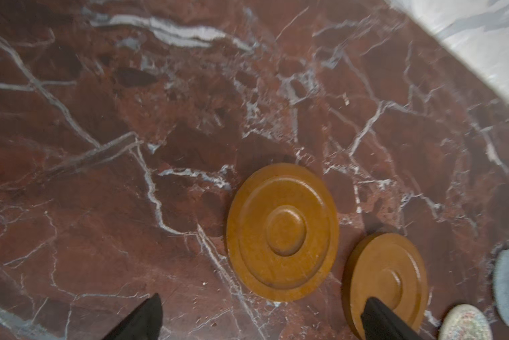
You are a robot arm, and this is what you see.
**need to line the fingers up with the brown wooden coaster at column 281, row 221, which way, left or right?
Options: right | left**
right

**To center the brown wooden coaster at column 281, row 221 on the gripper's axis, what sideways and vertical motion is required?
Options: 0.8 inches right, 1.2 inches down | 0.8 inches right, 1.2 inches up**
0.8 inches right, 1.2 inches down

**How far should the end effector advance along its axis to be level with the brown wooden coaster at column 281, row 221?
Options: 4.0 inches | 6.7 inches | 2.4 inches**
4.0 inches

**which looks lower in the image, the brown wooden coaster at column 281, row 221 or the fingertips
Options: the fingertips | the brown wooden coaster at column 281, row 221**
the fingertips

